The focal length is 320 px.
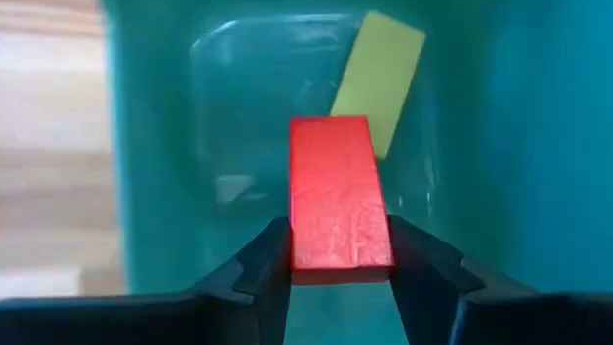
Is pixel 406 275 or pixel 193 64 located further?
pixel 193 64

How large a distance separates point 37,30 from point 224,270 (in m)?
0.15

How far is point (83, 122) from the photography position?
0.14m

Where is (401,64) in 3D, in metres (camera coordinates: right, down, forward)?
(0.044, -0.050, 0.146)

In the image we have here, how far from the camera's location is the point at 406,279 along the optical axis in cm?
8.4

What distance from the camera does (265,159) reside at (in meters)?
0.15

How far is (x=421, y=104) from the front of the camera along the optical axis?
0.16m

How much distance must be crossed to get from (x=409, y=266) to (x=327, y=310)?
81mm

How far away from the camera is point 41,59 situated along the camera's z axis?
5.65 inches

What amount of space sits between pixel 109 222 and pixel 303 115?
100mm

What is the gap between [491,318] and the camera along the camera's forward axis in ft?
0.17

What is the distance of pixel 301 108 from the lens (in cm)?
15.2

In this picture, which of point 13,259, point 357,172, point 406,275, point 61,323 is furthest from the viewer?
point 13,259

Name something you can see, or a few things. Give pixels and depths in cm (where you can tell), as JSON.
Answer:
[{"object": "light green block", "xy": [378, 80], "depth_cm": 14.5}, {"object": "teal bin", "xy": [148, 144]}, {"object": "red block", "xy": [338, 203], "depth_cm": 10.2}]

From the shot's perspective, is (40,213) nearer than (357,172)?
No

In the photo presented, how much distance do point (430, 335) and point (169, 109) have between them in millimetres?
126

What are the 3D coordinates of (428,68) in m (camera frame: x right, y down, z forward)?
(0.061, -0.052, 0.158)

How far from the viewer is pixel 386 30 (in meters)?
0.14
